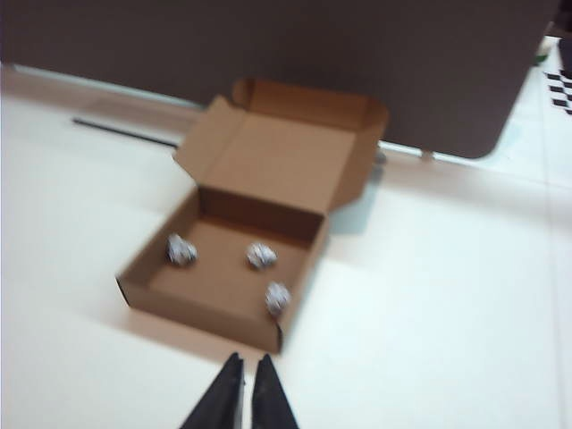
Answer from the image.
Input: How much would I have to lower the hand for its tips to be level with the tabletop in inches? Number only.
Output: 13.7
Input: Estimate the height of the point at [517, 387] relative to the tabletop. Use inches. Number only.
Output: 0.0
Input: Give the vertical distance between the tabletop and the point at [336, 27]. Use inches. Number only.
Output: 8.3
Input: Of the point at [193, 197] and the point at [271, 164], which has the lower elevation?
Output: point at [193, 197]
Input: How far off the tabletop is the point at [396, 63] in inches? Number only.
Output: 6.7
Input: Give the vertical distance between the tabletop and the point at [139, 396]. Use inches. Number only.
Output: 0.0
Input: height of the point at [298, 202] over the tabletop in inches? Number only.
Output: 2.4
